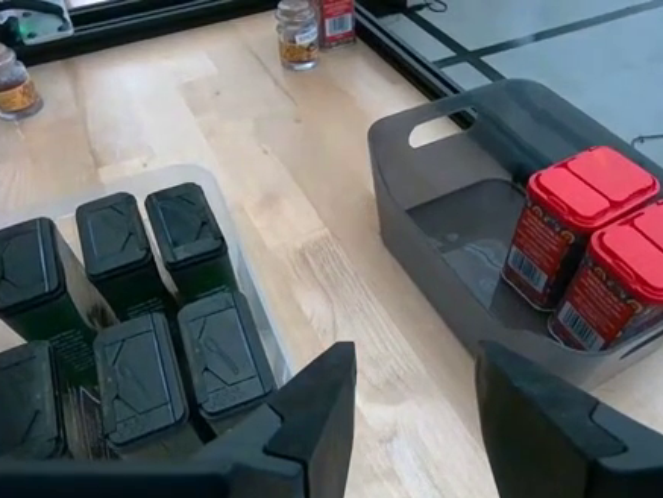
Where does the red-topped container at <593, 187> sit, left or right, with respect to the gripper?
right
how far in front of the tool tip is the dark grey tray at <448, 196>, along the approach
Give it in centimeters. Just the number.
28.7
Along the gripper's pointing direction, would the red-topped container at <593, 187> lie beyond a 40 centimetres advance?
nope
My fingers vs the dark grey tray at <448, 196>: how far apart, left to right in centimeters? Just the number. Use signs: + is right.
+5.3
